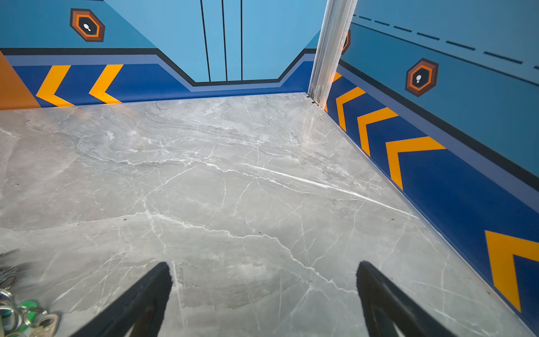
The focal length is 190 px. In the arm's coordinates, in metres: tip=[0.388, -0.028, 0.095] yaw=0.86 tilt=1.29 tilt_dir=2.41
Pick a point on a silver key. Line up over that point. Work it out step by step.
Silver key: pixel (47, 324)
Going straight down, the gripper lands at: (254, 314)
Offset right in the image ≈ -0.153 m
Offset up in the image ≈ -0.006 m
Image right, in the arm's axes = (cos(yaw), sin(yaw)) = (cos(0.86), sin(0.86)) = (0.652, 0.758)
Image up, in the arm's axes = (-sin(yaw), cos(yaw)) = (-0.758, 0.652)
Move = offset right × image right + offset up × image up = -0.153 × (0.652, 0.758) + (-0.006) × (-0.758, 0.652) = (-0.095, -0.120) m
New position = tip + move = (0.388, -0.028) + (-0.095, -0.120) = (0.293, -0.148) m
Distance to move = √((-0.095)² + (-0.120)²) = 0.153 m
Already lined up (within 0.02 m)? 0.153 ≥ 0.02, so no
